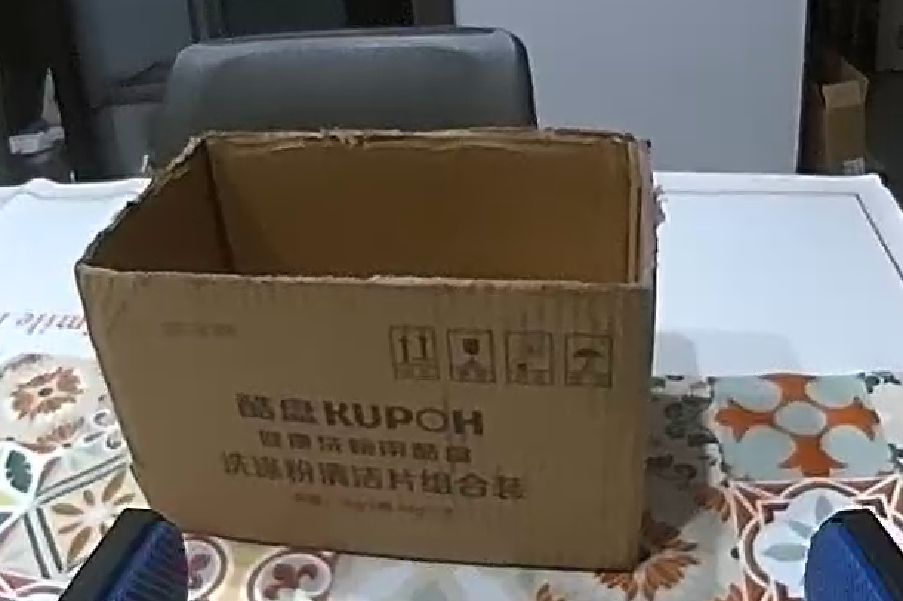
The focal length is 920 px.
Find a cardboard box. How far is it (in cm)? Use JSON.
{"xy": [354, 341], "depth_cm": 33.8}
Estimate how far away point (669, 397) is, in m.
0.501
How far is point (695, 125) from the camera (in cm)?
154.8
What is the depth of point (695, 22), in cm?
146.3
